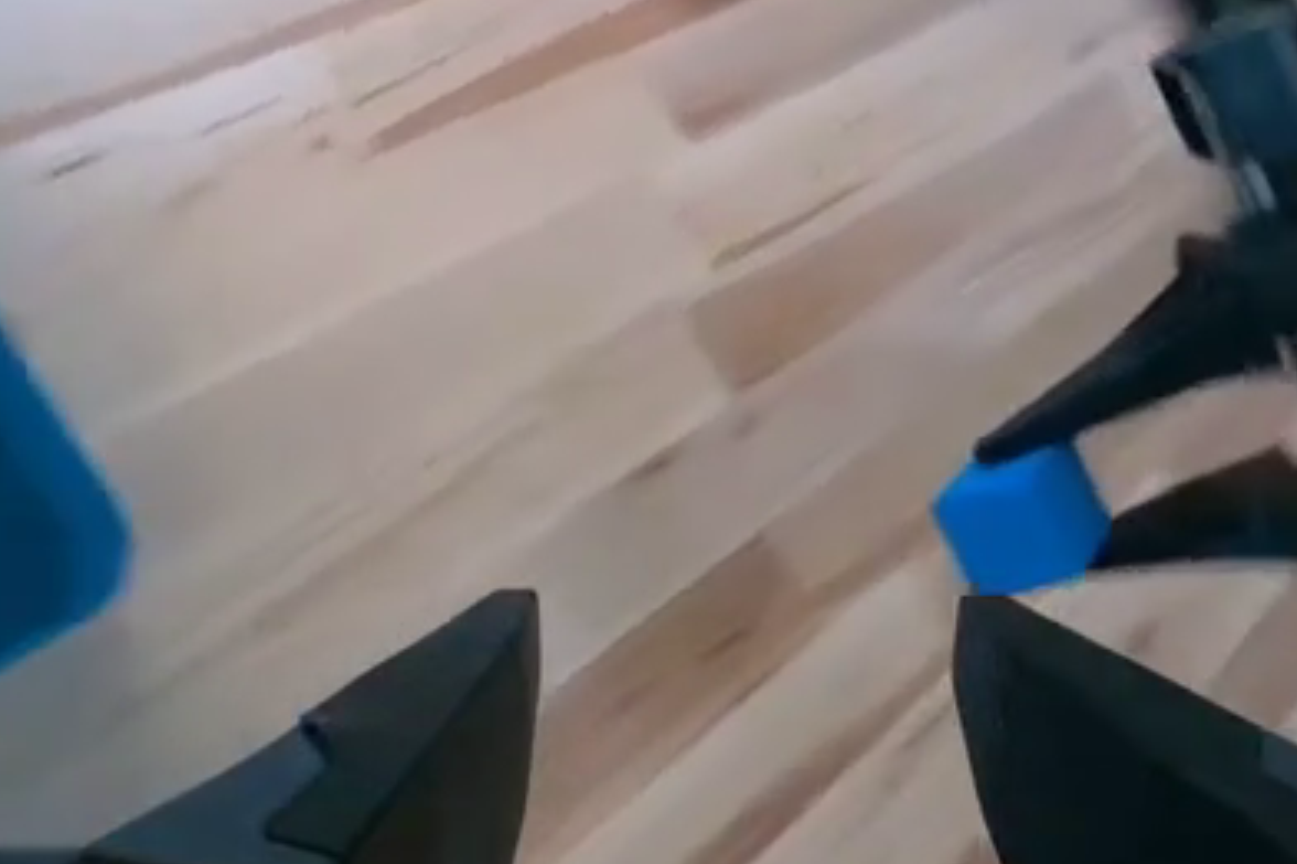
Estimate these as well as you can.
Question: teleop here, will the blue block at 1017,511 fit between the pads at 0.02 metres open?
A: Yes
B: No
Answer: B

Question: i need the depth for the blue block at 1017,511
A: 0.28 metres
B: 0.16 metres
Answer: A

